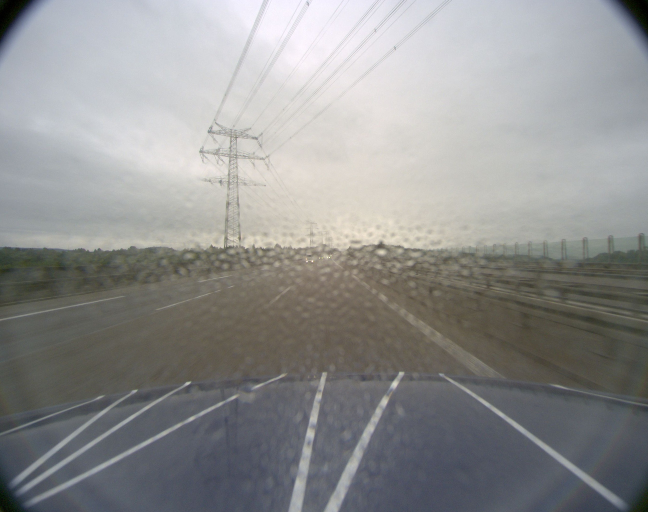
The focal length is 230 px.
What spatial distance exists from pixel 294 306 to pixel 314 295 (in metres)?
2.21

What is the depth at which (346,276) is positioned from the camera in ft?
61.9

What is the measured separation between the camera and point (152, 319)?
685cm

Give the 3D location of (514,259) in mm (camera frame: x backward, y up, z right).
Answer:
(-30767, -106, 25586)

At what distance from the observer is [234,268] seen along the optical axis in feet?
118

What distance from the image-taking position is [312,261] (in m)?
52.0

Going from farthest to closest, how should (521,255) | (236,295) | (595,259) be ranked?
(521,255) → (595,259) → (236,295)

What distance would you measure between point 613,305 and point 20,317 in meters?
16.7

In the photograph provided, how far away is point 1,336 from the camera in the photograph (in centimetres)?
555

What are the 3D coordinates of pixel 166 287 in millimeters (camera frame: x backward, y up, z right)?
(-14954, -1870, -10414)

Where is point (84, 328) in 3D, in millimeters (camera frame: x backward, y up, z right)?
(-6037, -1865, -6390)

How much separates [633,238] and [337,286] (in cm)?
2572

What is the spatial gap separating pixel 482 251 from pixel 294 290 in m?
38.0

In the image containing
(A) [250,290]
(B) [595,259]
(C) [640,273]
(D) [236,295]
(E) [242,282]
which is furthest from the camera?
(B) [595,259]

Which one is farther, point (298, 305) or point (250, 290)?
point (250, 290)

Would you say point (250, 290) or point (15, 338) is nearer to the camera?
point (15, 338)

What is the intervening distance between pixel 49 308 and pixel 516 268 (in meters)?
41.0

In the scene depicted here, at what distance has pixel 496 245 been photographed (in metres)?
34.5

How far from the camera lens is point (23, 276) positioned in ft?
37.7

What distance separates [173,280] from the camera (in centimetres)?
1959

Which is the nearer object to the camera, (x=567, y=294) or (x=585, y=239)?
(x=567, y=294)

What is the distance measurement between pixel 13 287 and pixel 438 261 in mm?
55496

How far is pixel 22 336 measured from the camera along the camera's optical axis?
5.48 m
